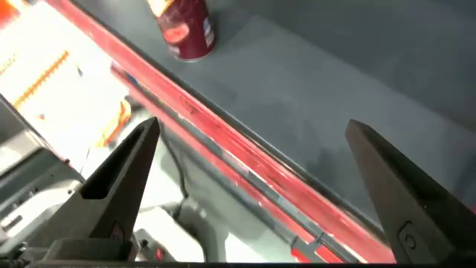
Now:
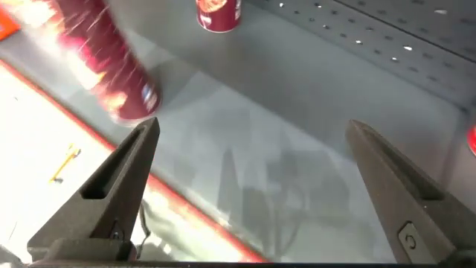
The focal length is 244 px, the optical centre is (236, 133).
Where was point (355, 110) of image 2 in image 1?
[409, 36]
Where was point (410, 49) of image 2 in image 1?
out of view
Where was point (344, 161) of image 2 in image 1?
[391, 88]
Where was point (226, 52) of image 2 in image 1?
out of view
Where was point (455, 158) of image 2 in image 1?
out of view
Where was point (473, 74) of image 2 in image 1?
out of view
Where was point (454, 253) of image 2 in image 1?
on the gripper
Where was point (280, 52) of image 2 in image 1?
out of view
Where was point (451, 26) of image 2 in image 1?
out of view
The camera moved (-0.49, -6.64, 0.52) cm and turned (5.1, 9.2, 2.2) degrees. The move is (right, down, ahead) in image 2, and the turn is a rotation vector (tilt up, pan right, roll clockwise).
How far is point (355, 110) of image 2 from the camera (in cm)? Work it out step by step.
Match in image 1: (409, 36)
Lens distortion: small
Corrected for the turn = (409, 36) rotated by (-5.1, -9.2, -2.2) degrees = (349, 63)
Shift in y = 63 - 110 = -47 px
Pixels from centre = 63 - 133 = -70 px
Depth = (focal length * move down - pixels from centre * move ahead) / shift = (244 * (-6.64) - (-70) * 0.52) / (-47) = (-1620.16 - (-36.4)) / (-47) = -1583.76 / (-47) = 33.7 cm
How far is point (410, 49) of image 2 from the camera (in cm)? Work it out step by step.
Match in image 1: out of view, so can't triangulate
Depth ≈ 31.0 cm
